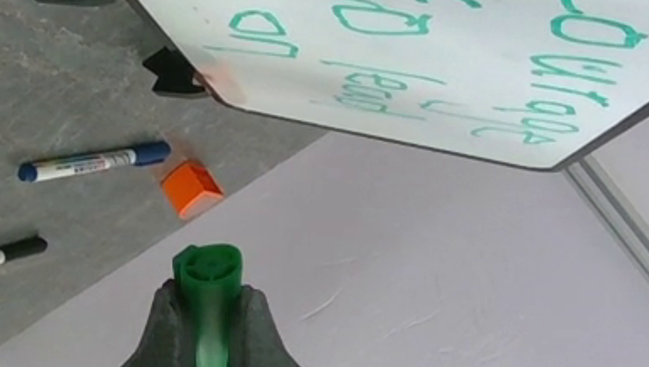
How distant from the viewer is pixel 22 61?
32.3 centimetres

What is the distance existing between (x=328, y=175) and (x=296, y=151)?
0.064 metres

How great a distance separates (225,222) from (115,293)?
15.4 cm

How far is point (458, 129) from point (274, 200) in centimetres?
50.0

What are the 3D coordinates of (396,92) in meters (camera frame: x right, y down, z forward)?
(0.032, -0.042, 0.353)

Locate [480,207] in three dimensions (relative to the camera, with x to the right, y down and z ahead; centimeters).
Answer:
(18.3, 2.9, 90.6)

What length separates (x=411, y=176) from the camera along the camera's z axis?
2.971 feet

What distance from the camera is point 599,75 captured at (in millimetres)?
272

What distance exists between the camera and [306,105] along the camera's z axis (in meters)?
0.424

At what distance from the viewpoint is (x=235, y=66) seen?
14.55 inches

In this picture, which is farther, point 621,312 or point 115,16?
point 621,312

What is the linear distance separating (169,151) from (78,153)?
93 mm

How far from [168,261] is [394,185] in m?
0.286

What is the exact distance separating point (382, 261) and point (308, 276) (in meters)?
0.090

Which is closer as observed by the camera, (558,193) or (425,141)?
(425,141)

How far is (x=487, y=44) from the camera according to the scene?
0.875 ft

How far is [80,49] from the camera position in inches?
13.72

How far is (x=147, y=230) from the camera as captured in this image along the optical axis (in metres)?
0.745

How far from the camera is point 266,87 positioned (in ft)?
1.314

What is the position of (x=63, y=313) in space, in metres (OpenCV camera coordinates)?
(-0.305, 0.152, 0.820)

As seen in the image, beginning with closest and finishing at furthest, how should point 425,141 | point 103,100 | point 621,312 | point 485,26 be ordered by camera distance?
point 485,26 < point 103,100 < point 425,141 < point 621,312

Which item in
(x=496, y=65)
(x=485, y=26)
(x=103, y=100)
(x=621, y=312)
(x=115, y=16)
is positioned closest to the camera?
(x=485, y=26)

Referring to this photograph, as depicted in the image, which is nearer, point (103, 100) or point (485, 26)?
point (485, 26)
